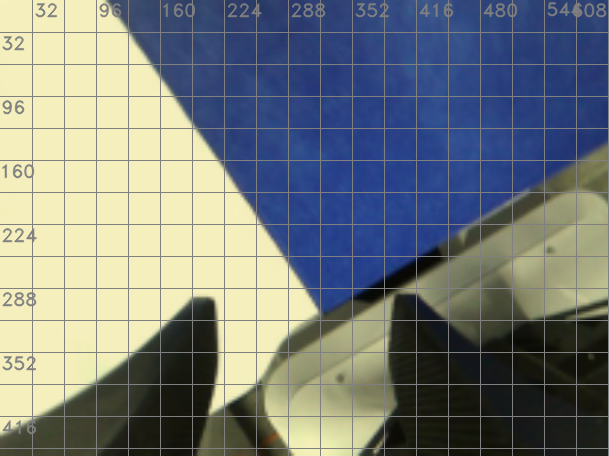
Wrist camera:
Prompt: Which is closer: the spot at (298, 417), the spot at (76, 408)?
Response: the spot at (76, 408)

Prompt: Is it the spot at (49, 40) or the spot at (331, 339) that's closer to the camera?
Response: the spot at (49, 40)

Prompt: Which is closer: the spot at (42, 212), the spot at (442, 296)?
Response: the spot at (42, 212)

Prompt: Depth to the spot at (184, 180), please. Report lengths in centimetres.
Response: about 28.7cm

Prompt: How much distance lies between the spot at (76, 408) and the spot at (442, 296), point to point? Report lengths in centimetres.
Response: about 51.7cm

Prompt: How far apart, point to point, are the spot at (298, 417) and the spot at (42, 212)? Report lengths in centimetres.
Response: about 40.2cm

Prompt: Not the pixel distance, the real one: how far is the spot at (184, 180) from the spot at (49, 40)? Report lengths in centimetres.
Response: about 10.2cm

